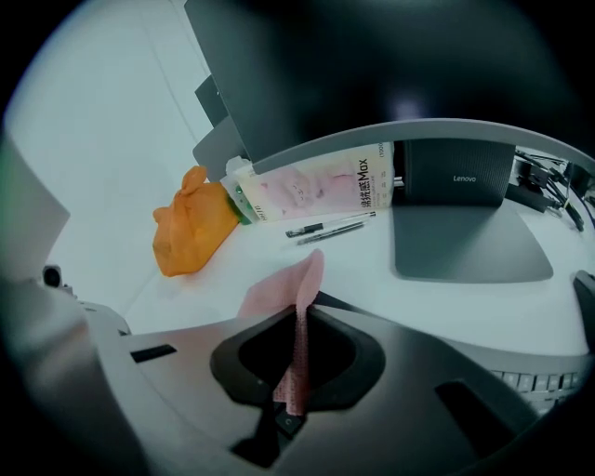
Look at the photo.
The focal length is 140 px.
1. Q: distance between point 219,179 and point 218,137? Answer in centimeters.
12.8 centimeters.
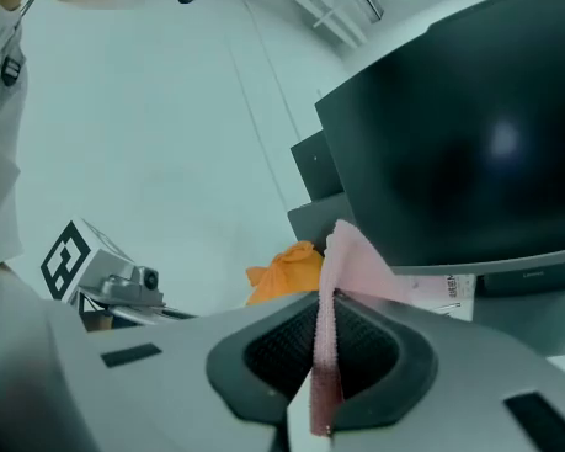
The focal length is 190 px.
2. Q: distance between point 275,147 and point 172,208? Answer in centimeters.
61.2 centimeters.
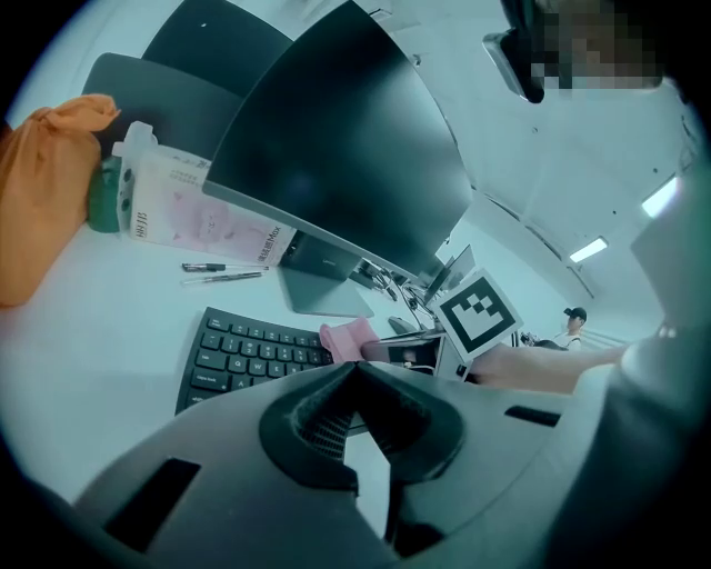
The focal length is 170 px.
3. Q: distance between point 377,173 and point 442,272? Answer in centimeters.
95.6 centimeters.
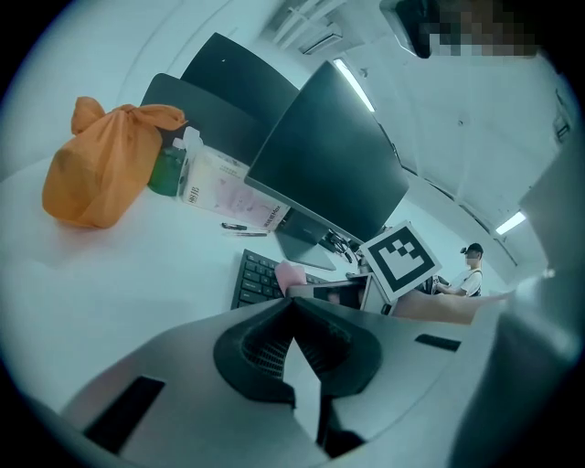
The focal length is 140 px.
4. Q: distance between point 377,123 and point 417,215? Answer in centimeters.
460.7 centimeters.
